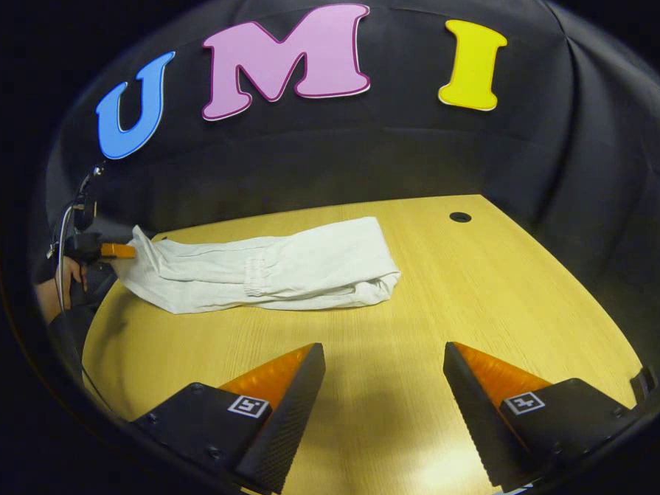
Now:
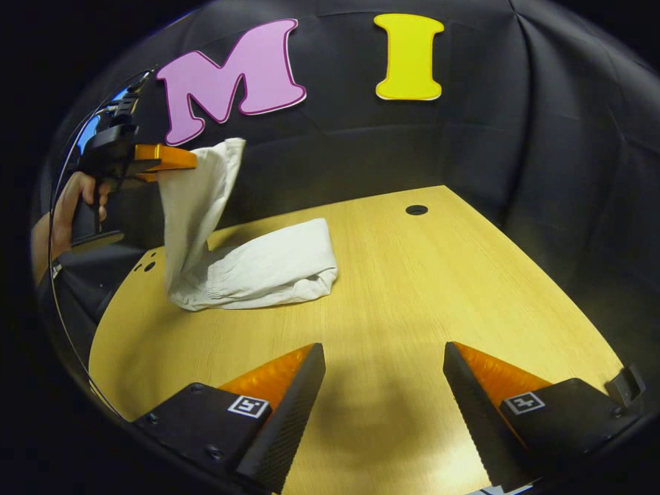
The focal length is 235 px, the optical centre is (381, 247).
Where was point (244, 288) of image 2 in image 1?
[294, 288]
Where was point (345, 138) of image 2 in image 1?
[400, 137]
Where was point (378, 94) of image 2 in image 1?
[440, 97]
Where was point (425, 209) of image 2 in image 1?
[468, 217]
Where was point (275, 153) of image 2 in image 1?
[325, 143]
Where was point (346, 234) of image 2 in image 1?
[395, 236]
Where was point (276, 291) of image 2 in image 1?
[331, 293]
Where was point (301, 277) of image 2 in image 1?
[362, 280]
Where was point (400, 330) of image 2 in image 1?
[468, 336]
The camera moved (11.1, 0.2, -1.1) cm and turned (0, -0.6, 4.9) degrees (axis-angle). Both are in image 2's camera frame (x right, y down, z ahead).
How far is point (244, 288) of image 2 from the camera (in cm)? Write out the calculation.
Match in image 1: (294, 288)
Lens distortion: too large to triangulate
Estimated depth ≈ 36.1 cm
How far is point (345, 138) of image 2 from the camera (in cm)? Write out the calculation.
Match in image 1: (400, 137)
Lens distortion: too large to triangulate
Estimated depth ≈ 50.8 cm
